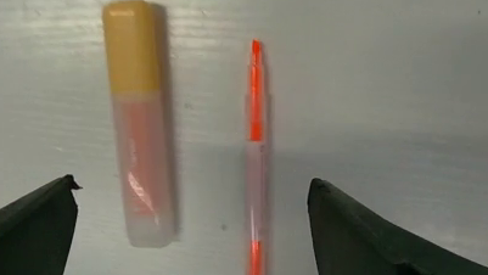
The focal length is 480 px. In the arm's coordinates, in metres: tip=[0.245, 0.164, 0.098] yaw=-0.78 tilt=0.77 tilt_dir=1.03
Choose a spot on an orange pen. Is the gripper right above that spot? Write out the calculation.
Orange pen: pixel (256, 95)
Where the gripper would land: (236, 147)
Offset right in the picture ~ 0.009 m
Offset up in the picture ~ 0.025 m
Picture right, in the arm's axes = (cos(yaw), sin(yaw)) = (cos(-0.78), sin(-0.78)) = (0.711, -0.703)
Picture up, in the arm's axes = (-sin(yaw), cos(yaw)) = (0.703, 0.711)
Move = offset right * picture right + offset up * picture up = 0.009 * (0.711, -0.703) + 0.025 * (0.703, 0.711) = (0.024, 0.011) m
Goal = tip + move = (0.245, 0.164) + (0.024, 0.011) = (0.269, 0.175) m
Distance to move = sqrt(0.024**2 + 0.011**2) = 0.026 m
Lined up (within 0.02 m)? 0.026 >= 0.02, so no
